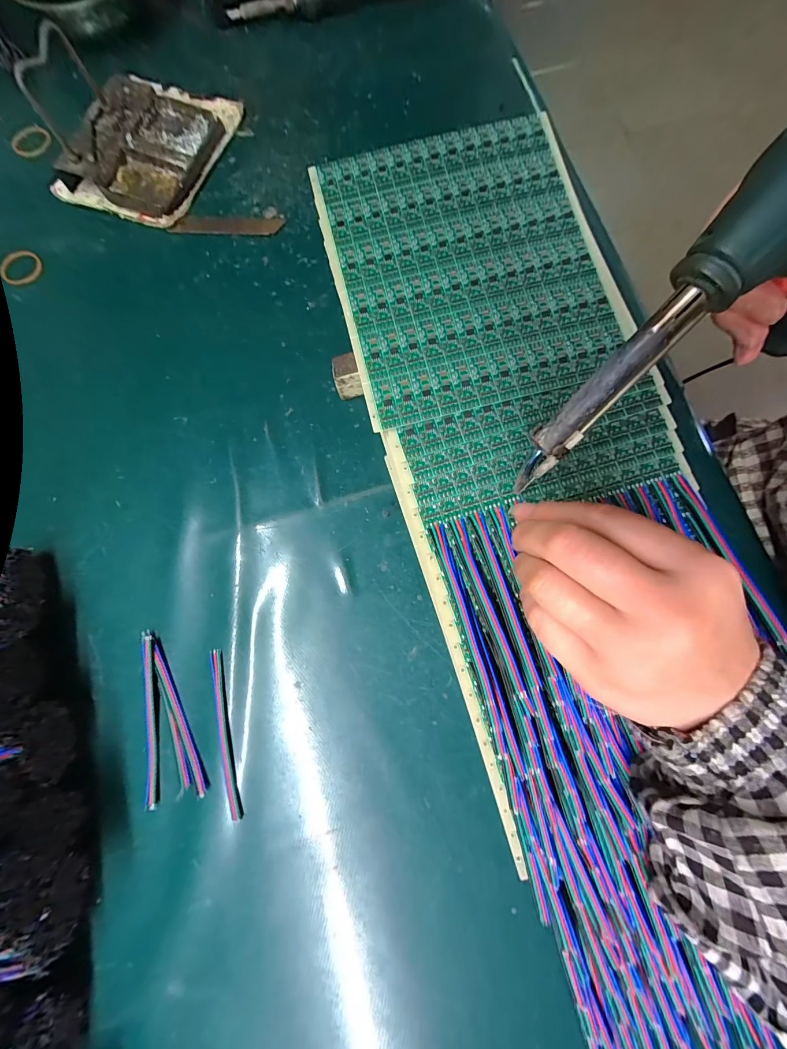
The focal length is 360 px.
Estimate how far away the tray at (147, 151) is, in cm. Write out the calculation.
Edges: (51, 191), (242, 104)
True size ~ 18.5 cm
Size in pixels = sqrt((242 - 51)**2 + (191 - 104)**2) = 210 px
Distance from the camera = focal length * true size / size in pixels = 360 * 18.5 / 210 = 31.7 cm
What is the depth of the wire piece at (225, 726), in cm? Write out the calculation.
Edges: (215, 649), (237, 821)
True size ~ 10.6 cm
Size in pixels = sqrt((237 - 215)**2 + (821 - 649)**2) = 173 px
Distance from the camera = focal length * true size / size in pixels = 360 * 10.6 / 173 = 22.1 cm
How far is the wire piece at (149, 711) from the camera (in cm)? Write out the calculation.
Edges: (149, 632), (152, 810)
True size ~ 11.1 cm
Size in pixels = sqrt((152 - 149)**2 + (810 - 632)**2) = 178 px
Distance from the camera = focal length * true size / size in pixels = 360 * 11.1 / 178 = 22.4 cm
